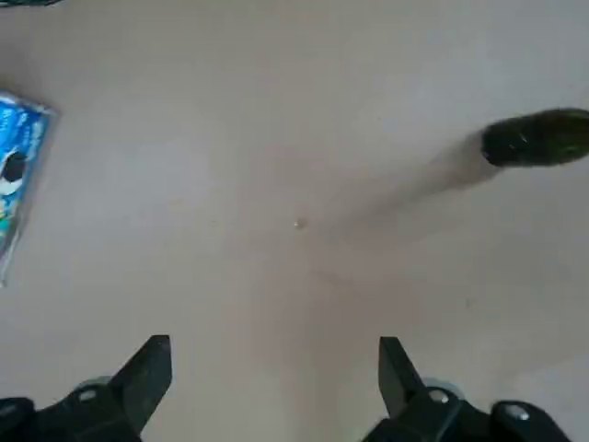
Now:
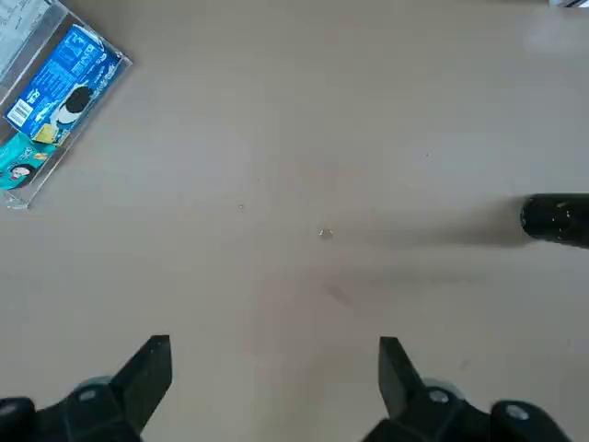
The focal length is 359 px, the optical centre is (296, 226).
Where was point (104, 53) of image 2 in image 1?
[24, 113]
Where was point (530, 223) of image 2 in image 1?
[493, 154]
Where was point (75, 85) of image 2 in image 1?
[4, 154]
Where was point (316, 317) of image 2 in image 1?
[315, 304]
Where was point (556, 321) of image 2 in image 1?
[542, 239]
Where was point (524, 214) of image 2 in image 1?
[484, 146]
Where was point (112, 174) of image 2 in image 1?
[75, 229]
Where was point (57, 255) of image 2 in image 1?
[48, 322]
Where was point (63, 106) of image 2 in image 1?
[2, 178]
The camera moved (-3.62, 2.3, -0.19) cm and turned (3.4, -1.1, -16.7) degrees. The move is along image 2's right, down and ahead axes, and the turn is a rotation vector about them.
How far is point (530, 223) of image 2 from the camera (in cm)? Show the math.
In image 1: (493, 154)
Lens distortion: small
Corrected for the turn = (493, 154) rotated by (-3.4, 1.1, 16.7) degrees = (510, 236)
Disparity in x = 510 - 530 = -20 px
Pixels from centre = 510 - 296 = 214 px
Depth = (focal length · move right - pixels from centre · move ahead) / disparity = (359 · (-3.62) - 214 · (-0.19)) / (-20) = (-1299.58 - (-40.66)) / (-20) = -1258.92 / (-20) = 62.9 cm
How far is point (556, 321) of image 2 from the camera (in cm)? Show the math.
In image 1: (542, 239)
Lens distortion: small
Corrected for the turn = (542, 239) rotated by (-3.4, 1.1, 16.7) degrees = (537, 333)
Disparity in x = 537 - 556 = -19 px
Pixels from centre = 537 - 296 = 241 px
Depth = (focal length · move right - pixels from centre · move ahead) / disparity = (359 · (-3.62) - 241 · (-0.19)) / (-19) = (-1299.58 - (-45.79)) / (-19) = -1253.79 / (-19) = 66.0 cm
